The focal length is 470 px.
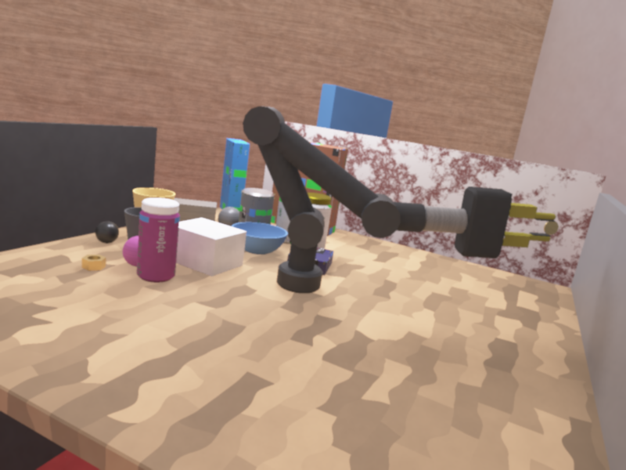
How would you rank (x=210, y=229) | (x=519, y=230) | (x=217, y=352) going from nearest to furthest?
(x=217, y=352), (x=210, y=229), (x=519, y=230)

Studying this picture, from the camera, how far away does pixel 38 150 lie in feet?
3.889

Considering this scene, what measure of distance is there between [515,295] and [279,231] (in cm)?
51.1

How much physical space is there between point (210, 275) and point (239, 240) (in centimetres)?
8.8

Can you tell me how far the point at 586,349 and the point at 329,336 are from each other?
415 mm

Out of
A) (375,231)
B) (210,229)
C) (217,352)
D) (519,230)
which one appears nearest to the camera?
(217,352)

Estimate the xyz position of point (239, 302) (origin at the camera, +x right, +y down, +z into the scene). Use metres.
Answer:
(-0.116, 0.106, 0.743)

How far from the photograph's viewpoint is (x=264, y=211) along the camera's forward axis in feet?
3.477

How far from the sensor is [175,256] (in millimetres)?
782

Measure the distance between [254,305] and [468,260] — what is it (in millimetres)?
784

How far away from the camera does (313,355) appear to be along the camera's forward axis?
2.033ft

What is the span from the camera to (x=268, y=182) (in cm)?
155.1

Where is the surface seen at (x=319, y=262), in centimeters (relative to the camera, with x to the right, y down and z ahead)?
(1.3, 5.2, 91.8)

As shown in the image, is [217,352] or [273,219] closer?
[217,352]

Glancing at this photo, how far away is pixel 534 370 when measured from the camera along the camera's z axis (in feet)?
2.199

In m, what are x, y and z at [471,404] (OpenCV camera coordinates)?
(0.188, 0.201, 0.562)

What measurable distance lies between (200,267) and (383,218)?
33.6 centimetres

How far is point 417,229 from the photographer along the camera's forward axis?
2.518 ft

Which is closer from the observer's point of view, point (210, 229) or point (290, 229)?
point (290, 229)

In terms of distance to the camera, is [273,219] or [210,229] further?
[273,219]

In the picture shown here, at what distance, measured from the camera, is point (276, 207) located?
4.094 feet

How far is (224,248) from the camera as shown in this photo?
845 millimetres

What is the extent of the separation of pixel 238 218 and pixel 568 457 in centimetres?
80.2
